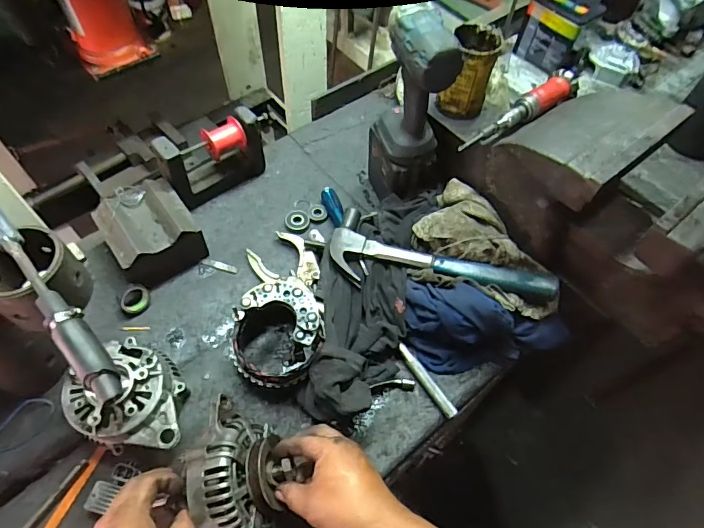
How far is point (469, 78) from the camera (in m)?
0.646
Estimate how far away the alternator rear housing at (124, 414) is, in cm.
58.0
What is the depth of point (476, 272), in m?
0.642
